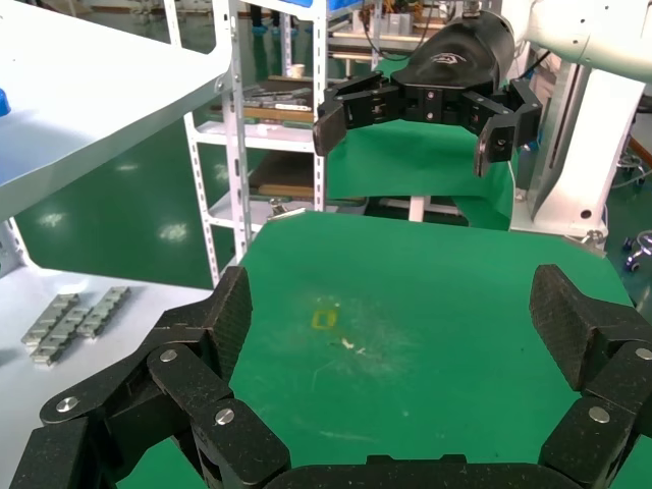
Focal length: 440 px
relative depth the spot at pixel (x=268, y=21) wrt the spot at pixel (x=498, y=352): 406.6cm.
